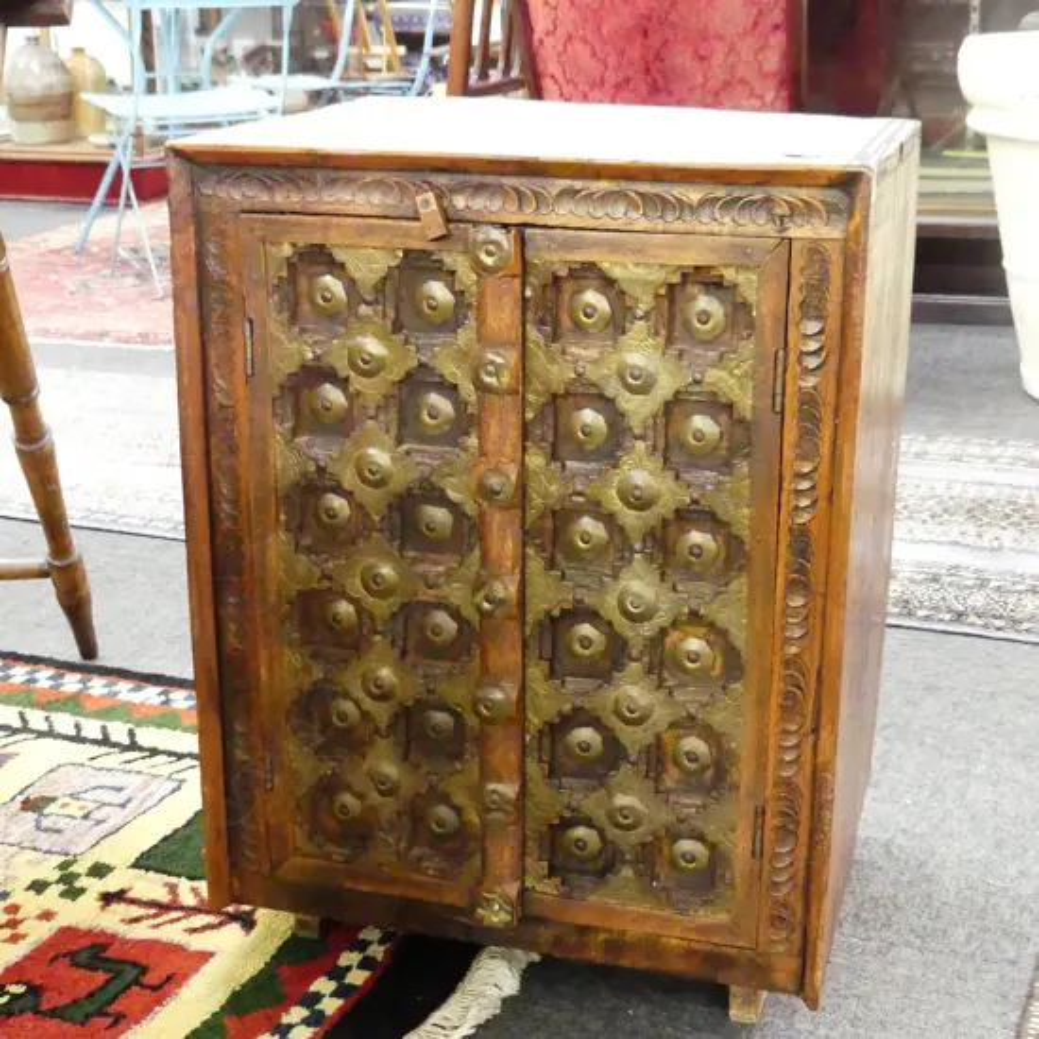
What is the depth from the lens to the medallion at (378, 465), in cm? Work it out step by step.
Edges: (351, 435), (405, 490)
True size across the line of sight ~ 6.1 cm
Size in pixels = sqrt((405 - 351)**2 + (490 - 435)**2) = 77 px
Focal length ~ 2040 px
Distance = focal length * true size / size in pixels = 2040 * 6.1 / 77 = 161.6 cm
